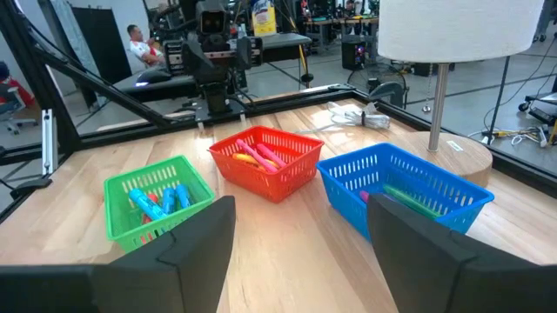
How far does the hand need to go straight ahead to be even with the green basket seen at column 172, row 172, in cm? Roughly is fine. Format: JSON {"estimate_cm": 30}
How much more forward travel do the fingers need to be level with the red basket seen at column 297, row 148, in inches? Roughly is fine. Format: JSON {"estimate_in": 13}
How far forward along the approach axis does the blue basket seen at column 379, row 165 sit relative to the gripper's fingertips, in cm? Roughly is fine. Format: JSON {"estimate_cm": 26}
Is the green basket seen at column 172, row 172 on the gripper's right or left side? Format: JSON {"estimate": "left"}
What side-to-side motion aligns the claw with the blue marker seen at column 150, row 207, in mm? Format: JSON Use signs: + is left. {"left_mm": 174}
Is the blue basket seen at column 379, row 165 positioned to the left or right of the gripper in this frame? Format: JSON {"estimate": "right"}
